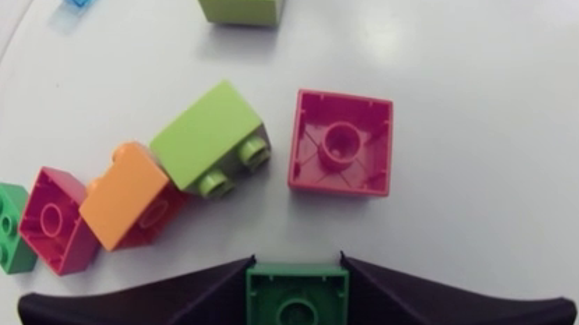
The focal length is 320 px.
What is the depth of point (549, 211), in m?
0.117
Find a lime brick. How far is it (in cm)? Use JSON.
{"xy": [212, 144], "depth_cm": 8.9}
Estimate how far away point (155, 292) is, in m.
0.060
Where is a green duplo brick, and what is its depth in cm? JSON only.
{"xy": [296, 293], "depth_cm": 9.5}
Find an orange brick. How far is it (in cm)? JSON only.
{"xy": [134, 200], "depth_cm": 8.7}
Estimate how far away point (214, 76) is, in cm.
12.4
